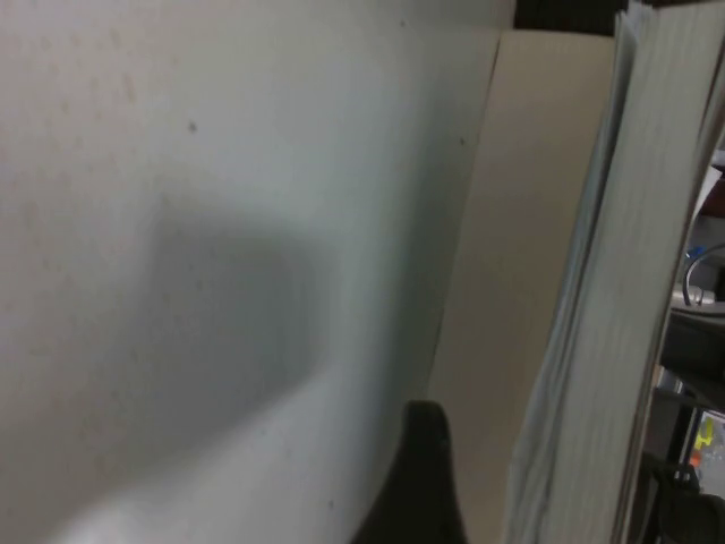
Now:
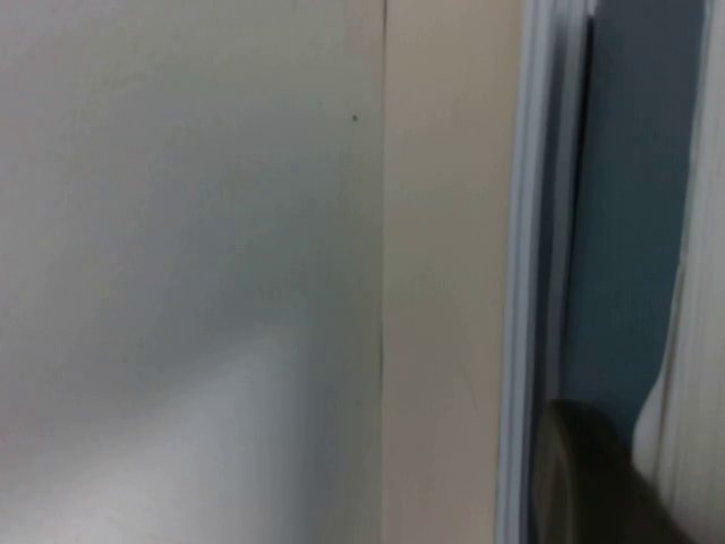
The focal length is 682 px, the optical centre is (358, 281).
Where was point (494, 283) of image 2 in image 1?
[545, 295]
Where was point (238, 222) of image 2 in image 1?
[374, 205]
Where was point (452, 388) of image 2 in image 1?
[493, 375]
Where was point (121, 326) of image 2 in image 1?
[303, 258]
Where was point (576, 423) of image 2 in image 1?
on the gripper
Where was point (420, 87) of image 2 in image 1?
[510, 134]
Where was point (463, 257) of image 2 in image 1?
[522, 272]
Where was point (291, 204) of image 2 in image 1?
[405, 202]
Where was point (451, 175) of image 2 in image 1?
[523, 205]
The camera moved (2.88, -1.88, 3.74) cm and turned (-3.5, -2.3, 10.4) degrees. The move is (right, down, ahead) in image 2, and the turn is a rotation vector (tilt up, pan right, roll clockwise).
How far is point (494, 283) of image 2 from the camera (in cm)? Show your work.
Match in image 1: (545, 295)
Lens distortion: small
With the camera's turn undone = (545, 295) rotated by (3.5, 2.3, -10.4) degrees = (571, 216)
Parallax in x = 571 - 494 = 77 px
Pixels from centre = 571 - 358 = 213 px
Depth = (focal length · move right - pixels from centre · move ahead) / parallax = (682 · 2.88 - 213 · 3.74) / 77 = (1964.16 - 796.62) / 77 = 1167.54 / 77 = 15.2 cm
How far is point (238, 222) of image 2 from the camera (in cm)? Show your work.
Match in image 1: (374, 205)
Lens distortion: small
With the camera's turn undone = (374, 205) rotated by (3.5, 2.3, -10.4) degrees = (384, 158)
Parallax in x = 384 - 238 = 146 px
Pixels from centre = 384 - 358 = 26 px
Depth = (focal length · move right - pixels from centre · move ahead) / parallax = (682 · 2.88 - 26 · 3.74) / 146 = (1964.16 - 97.24) / 146 = 1866.92 / 146 = 12.8 cm
